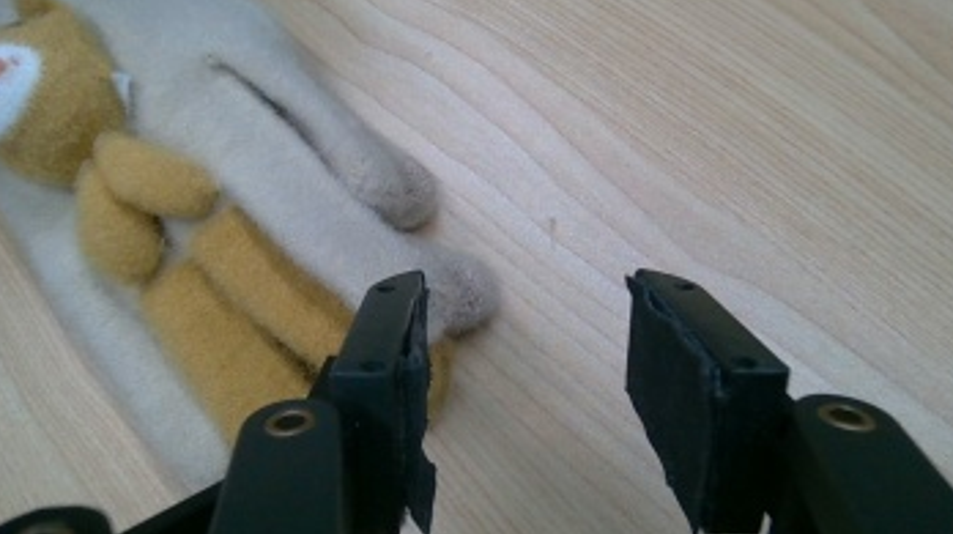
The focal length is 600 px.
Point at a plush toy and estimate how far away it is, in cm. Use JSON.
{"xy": [206, 223], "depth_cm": 15.2}
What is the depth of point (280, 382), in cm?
14.7
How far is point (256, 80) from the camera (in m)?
0.16
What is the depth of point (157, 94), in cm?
15.5
